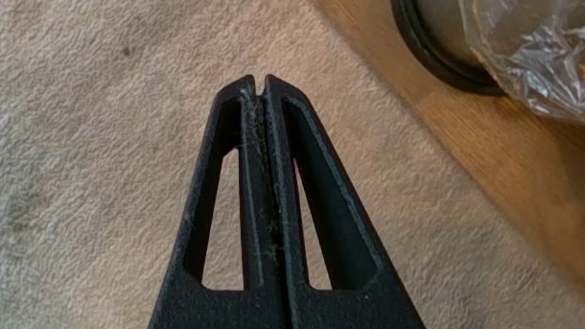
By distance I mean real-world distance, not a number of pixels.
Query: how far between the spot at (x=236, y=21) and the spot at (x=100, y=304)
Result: 33.2 cm
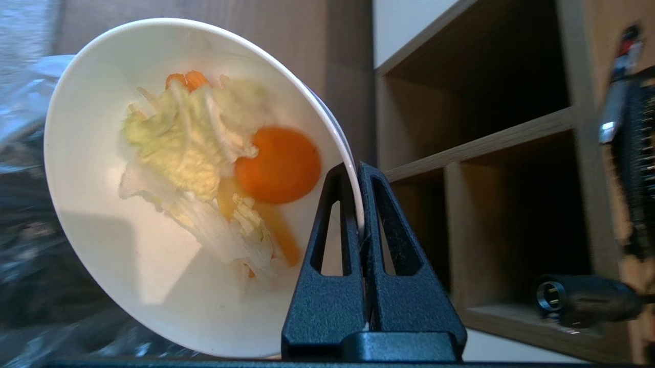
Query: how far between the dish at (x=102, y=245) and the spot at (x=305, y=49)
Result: 60.7 cm
